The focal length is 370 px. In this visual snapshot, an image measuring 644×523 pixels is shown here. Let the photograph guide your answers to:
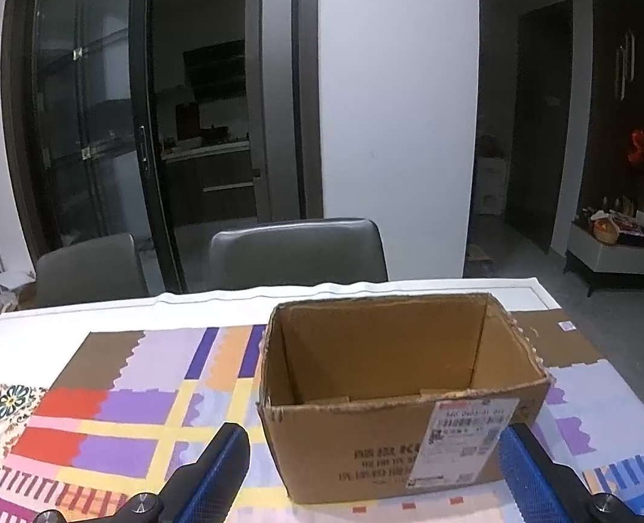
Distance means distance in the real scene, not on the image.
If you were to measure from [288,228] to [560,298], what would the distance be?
6.549ft

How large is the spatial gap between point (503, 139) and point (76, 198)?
11.590 feet

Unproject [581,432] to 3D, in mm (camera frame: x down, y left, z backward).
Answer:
(203, -322, -347)

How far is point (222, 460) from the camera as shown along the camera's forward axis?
92 millimetres

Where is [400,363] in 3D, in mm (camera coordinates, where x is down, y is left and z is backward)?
(118, -91, -415)

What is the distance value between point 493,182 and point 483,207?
0.903 feet

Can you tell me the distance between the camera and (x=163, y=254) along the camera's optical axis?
1.672m

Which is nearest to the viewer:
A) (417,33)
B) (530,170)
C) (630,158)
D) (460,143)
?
(417,33)

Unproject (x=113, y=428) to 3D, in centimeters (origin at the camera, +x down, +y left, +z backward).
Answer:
(21.4, 30.2, -42.7)

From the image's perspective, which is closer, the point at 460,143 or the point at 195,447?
the point at 195,447

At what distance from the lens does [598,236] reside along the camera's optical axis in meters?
1.870

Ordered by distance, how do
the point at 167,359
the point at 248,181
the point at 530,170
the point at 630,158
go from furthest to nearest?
the point at 248,181
the point at 530,170
the point at 630,158
the point at 167,359

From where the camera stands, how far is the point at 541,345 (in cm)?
51.7

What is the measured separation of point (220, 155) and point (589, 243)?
308.1 centimetres

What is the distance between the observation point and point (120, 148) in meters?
1.502

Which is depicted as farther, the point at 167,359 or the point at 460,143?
the point at 460,143

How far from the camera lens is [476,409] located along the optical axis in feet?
0.836

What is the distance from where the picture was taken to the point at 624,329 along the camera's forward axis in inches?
64.55

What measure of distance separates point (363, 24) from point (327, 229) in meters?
0.916

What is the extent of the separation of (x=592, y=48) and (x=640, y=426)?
8.316ft

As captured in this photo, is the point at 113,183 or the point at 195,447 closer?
the point at 195,447

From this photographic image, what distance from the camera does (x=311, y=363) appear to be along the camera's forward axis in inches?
16.36

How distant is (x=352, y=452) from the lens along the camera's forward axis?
0.275m
